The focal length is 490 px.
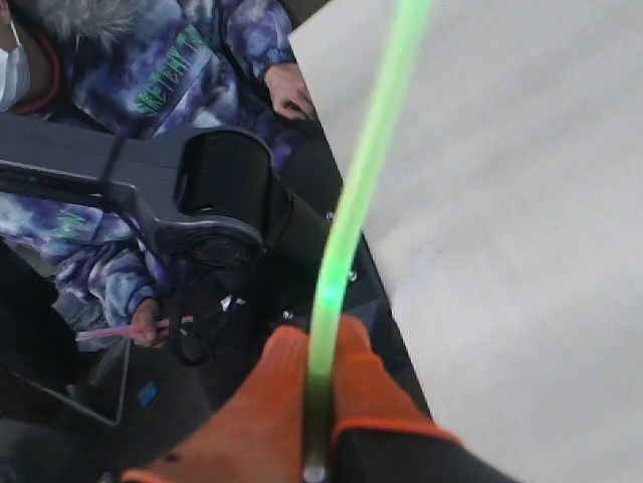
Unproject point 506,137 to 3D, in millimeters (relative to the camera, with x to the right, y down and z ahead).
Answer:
(164, -73, 438)

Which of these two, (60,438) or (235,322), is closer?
(235,322)

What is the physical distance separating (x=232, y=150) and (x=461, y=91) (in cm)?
25.8

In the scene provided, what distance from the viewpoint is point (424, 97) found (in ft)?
1.738

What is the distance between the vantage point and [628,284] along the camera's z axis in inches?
12.74

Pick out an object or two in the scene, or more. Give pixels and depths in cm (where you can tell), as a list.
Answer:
- person (122, 71): 84.2 cm
- stick (348, 236)

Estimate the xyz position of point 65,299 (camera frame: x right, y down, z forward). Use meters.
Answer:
(-0.660, 0.203, 1.297)

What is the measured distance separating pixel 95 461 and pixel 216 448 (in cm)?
226.1

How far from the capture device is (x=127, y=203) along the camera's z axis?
35.1 centimetres

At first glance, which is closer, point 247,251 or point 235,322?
point 247,251

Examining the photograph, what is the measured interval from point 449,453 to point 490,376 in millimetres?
308

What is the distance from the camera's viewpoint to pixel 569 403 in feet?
1.017

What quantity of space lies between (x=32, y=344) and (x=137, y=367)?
954mm

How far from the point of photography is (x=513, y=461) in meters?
0.312

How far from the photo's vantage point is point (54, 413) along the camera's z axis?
208.6 centimetres

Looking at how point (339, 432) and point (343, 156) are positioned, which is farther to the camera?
point (343, 156)

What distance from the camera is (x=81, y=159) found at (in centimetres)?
35.1

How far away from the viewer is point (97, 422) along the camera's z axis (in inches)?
81.30
